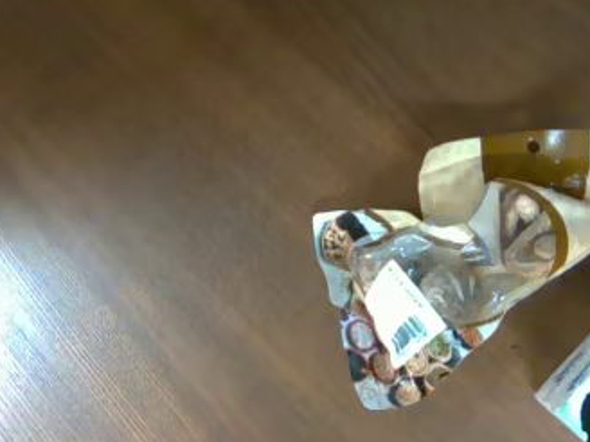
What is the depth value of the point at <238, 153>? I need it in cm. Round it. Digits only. 43
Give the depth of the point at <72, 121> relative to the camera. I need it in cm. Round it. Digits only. 45
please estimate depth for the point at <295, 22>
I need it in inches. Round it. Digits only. 17
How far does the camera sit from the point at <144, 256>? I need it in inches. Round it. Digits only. 17
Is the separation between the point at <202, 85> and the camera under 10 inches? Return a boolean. False
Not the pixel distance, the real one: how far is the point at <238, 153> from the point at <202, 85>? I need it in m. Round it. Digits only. 0.06
